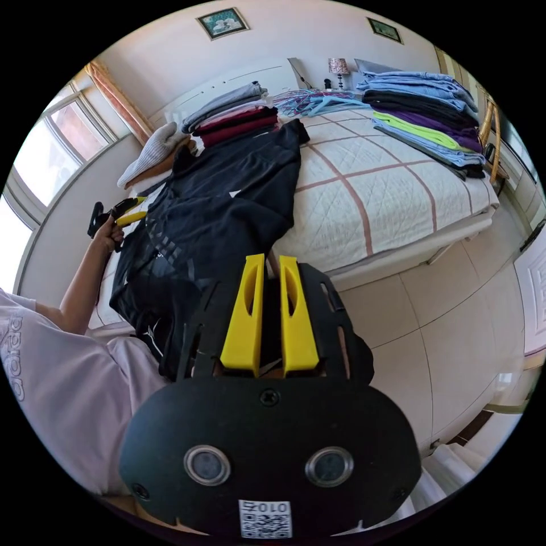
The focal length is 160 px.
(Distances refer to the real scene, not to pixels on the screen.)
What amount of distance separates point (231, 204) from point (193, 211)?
118 millimetres

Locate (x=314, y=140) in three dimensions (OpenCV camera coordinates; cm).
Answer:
(12.3, -41.3, 35.9)

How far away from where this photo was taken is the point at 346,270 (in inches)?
11.80

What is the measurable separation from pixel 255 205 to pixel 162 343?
0.335 meters

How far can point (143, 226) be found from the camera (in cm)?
41.8

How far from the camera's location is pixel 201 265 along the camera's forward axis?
281 mm

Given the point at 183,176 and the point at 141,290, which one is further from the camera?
the point at 183,176

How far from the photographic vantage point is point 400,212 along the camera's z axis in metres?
0.231

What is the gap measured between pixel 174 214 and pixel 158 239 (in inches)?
3.14

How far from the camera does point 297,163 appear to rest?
0.300 m

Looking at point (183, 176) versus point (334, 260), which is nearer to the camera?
point (334, 260)

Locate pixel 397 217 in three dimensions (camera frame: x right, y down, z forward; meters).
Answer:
(0.237, -0.118, 0.235)

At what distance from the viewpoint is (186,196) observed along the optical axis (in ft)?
1.239

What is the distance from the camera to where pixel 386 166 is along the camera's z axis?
0.252 m

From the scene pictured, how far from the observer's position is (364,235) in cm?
25.8

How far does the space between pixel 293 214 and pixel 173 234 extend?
0.923 feet

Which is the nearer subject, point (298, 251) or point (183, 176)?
point (298, 251)

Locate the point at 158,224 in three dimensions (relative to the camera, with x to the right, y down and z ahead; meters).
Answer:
(-0.329, -0.158, 0.375)

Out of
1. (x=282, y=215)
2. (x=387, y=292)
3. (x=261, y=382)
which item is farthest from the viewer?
(x=387, y=292)

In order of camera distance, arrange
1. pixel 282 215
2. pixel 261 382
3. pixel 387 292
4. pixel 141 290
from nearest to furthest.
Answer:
pixel 261 382, pixel 282 215, pixel 141 290, pixel 387 292

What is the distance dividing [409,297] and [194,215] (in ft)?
3.195

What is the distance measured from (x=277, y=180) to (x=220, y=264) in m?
0.201

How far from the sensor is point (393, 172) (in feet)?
0.794
